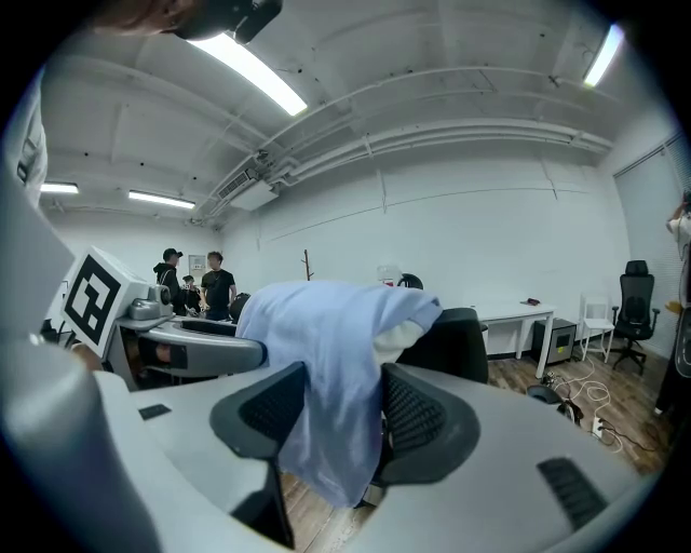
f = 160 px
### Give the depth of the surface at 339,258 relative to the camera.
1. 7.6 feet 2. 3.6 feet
1

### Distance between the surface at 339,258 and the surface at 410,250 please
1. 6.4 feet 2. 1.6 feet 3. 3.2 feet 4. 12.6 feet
3

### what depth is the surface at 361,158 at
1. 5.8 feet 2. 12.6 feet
1

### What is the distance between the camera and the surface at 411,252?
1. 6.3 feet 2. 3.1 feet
1

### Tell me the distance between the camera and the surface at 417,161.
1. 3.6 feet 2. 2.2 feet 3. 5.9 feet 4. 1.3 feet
3

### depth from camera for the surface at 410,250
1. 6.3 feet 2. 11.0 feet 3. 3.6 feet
1

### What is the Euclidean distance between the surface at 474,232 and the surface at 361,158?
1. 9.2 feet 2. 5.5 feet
2

